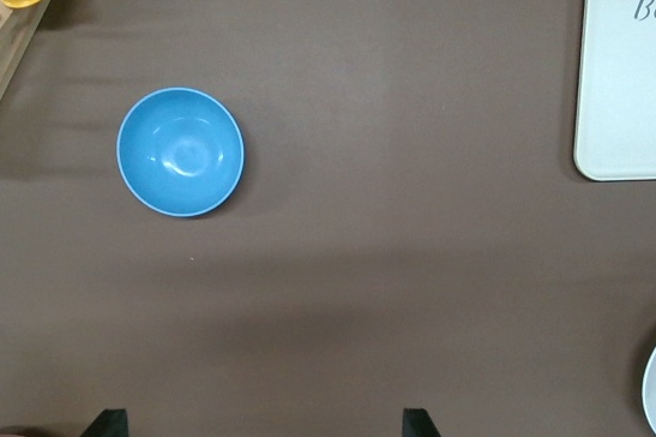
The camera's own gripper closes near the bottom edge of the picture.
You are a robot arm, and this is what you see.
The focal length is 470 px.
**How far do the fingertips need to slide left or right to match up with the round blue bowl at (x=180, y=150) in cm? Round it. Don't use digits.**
twelve centimetres to the left

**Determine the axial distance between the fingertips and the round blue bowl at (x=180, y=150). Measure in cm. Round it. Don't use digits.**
thirty-eight centimetres

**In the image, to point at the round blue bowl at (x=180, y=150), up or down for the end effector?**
up

